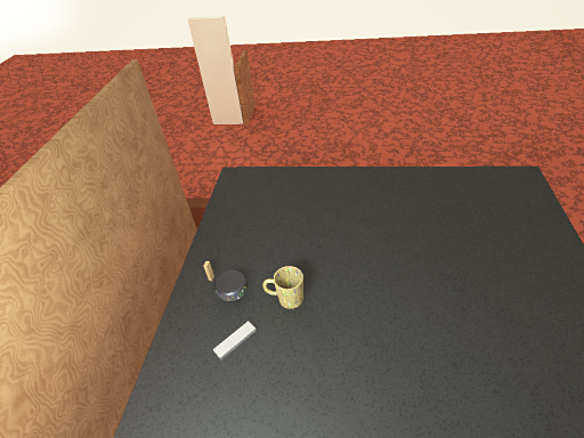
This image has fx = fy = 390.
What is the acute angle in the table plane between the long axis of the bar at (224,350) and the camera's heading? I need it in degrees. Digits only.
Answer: 51
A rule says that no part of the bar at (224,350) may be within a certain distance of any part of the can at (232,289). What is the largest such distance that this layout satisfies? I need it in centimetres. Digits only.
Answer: 7.9
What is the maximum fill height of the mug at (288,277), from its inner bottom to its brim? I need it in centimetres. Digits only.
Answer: 8.4
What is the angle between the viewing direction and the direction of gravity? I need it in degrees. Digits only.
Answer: 47
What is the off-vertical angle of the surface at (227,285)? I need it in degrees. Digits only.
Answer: 90
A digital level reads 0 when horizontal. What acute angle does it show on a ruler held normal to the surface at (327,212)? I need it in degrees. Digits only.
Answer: 90
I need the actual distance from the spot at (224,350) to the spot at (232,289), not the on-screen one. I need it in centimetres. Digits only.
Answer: 16.1
